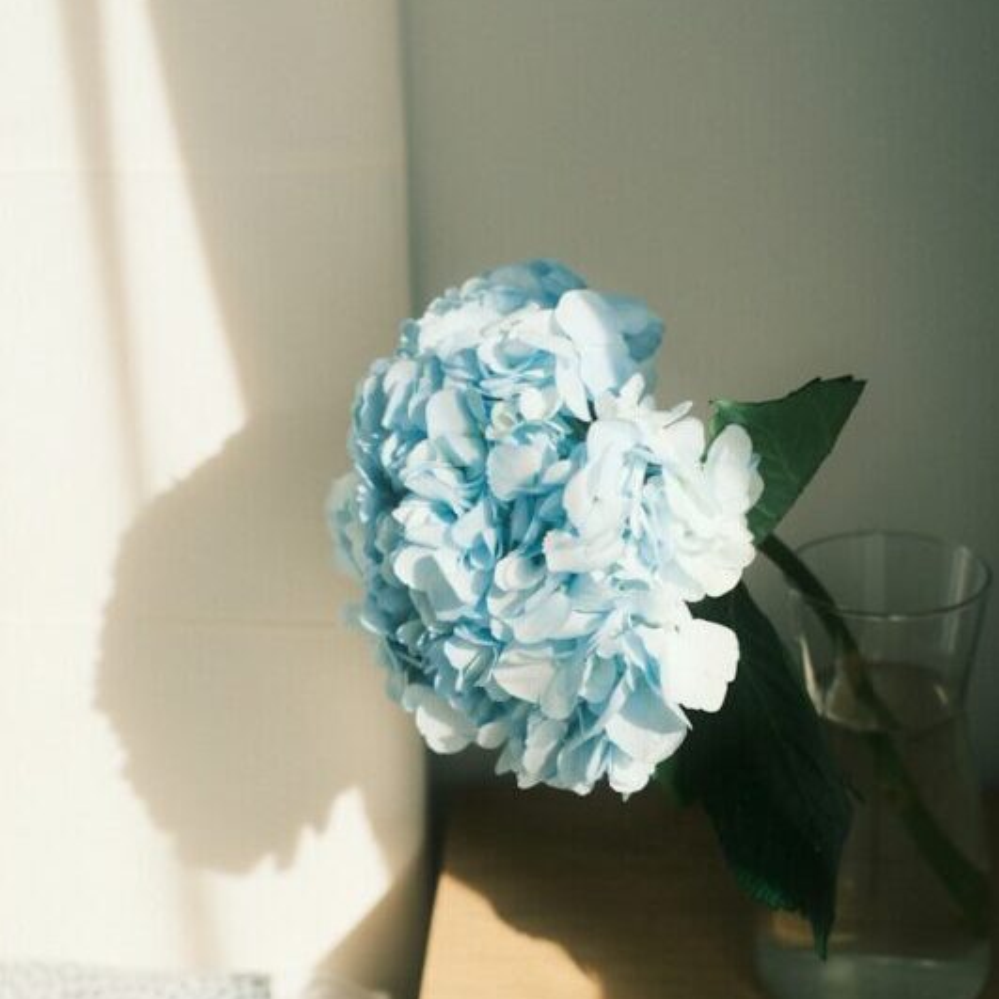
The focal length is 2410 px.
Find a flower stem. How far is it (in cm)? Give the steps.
Position in the image: (887, 749)
Edge pixels: (774, 535), (984, 934)
Size in pixels = sqrt((984 - 774)**2 + (934 - 535)**2) = 451 px
Physical size ~ 15.6 cm
Distance from the camera = focal length * physical size / size in pixels = 2410 * 15.6 / 451 = 83.4 cm
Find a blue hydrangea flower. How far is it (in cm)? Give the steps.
Position in the image: (544, 529)
Edge pixels: (488, 273), (597, 781)
Size in pixels = sqrt((597 - 488)**2 + (781 - 273)**2) = 520 px
Physical size ~ 15.7 cm
Distance from the camera = focal length * physical size / size in pixels = 2410 * 15.7 / 520 = 72.8 cm
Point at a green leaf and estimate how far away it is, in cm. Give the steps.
Position in the image: (766, 776)
Edge pixels: (725, 595), (819, 952)
Size in pixels = sqrt((819 - 725)**2 + (952 - 595)**2) = 369 px
Physical size ~ 12.1 cm
Distance from the camera = focal length * physical size / size in pixels = 2410 * 12.1 / 369 = 79.0 cm
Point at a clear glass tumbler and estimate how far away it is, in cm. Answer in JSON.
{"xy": [900, 785], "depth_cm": 83.3}
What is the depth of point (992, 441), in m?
0.933
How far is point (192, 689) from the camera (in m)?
0.916
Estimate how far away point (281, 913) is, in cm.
95.9
